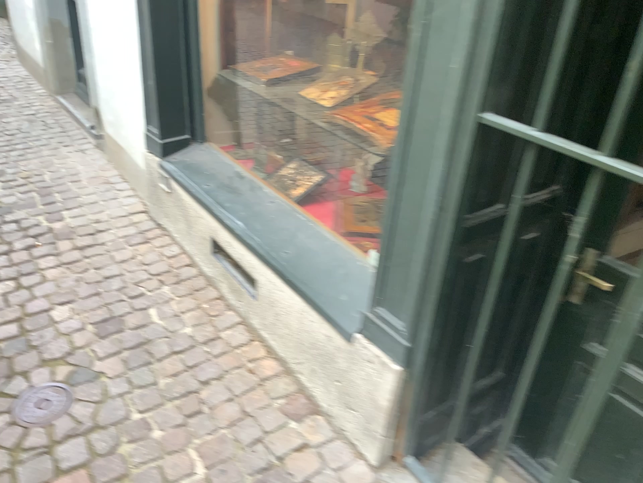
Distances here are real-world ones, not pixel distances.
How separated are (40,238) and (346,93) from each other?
1.65 m

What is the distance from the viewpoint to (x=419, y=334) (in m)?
1.43

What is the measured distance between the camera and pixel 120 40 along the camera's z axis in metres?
2.68

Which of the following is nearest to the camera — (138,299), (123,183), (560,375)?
(560,375)

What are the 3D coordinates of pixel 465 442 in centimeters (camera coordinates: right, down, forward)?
(57, 76, 204)

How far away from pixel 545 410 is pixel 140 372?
1.43m

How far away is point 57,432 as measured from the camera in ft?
5.43

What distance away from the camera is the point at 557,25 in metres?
1.24

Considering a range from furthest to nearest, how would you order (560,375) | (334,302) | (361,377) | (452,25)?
(560,375), (334,302), (361,377), (452,25)

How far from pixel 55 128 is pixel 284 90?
251 centimetres

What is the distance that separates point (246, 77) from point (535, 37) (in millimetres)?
1383

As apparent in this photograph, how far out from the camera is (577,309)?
66.1 inches

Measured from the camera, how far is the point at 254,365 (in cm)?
196

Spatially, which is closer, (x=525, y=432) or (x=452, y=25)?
(x=452, y=25)

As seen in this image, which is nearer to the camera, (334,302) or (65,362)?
(334,302)

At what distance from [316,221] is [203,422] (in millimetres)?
837

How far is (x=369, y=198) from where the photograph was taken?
2.20 m

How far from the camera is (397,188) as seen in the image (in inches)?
50.8

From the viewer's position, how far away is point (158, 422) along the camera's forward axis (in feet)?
5.63

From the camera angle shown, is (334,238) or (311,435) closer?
(311,435)

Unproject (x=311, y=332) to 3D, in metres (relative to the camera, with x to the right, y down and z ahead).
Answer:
(-0.01, 0.28, 1.68)

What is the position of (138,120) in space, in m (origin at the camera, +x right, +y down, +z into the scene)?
(-0.88, -0.60, 2.66)

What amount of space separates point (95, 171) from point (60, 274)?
1.10m
